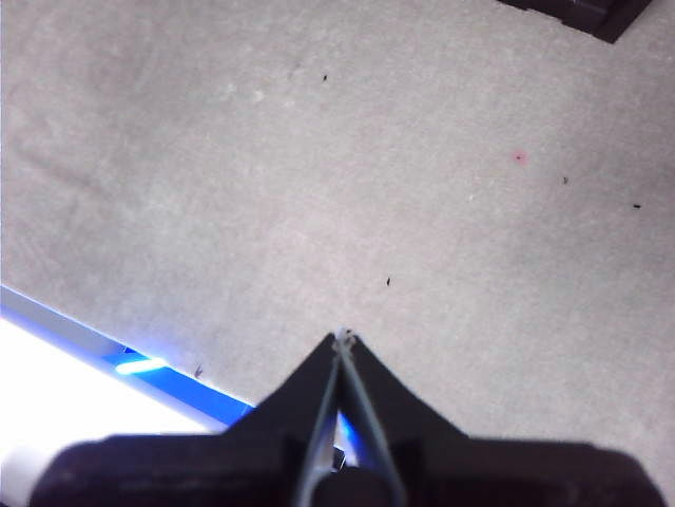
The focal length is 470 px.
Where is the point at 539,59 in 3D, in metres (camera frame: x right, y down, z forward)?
(0.144, -0.143, 0.355)

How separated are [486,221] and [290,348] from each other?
0.18 meters

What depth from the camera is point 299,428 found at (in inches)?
3.20

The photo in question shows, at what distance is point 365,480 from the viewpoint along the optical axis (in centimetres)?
7.1

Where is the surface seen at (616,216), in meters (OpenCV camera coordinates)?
(0.195, -0.026, 0.345)

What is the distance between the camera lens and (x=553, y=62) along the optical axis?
354 millimetres

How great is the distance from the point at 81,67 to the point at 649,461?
1.721 feet

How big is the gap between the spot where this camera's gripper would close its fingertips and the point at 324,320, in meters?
0.23

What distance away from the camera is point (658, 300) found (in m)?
0.34

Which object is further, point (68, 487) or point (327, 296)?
point (327, 296)

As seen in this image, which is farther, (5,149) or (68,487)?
(5,149)

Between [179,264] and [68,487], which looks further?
[179,264]

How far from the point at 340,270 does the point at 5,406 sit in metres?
0.29

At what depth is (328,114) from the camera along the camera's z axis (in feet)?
1.21

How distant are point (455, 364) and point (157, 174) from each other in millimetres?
273

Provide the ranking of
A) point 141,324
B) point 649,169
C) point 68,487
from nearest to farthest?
point 68,487
point 649,169
point 141,324

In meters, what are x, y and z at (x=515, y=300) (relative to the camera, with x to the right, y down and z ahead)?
(0.124, 0.036, 0.349)

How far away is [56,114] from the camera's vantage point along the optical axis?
389 millimetres

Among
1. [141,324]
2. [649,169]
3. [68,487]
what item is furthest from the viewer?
[141,324]

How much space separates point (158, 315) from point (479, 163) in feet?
0.90

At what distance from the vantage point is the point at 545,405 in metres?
0.34

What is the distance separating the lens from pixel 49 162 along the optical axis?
1.274 feet

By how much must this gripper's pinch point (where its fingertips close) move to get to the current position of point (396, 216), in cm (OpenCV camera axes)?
(3.8, -5.3, 22.7)

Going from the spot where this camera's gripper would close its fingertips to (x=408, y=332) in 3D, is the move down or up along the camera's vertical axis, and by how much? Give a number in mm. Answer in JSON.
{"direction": "down", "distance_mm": 34}

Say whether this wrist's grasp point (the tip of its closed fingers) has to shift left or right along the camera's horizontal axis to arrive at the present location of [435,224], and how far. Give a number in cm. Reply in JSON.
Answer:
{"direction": "right", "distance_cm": 6.7}

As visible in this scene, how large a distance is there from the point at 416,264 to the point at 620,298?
0.15m

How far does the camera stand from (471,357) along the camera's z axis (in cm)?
35.0
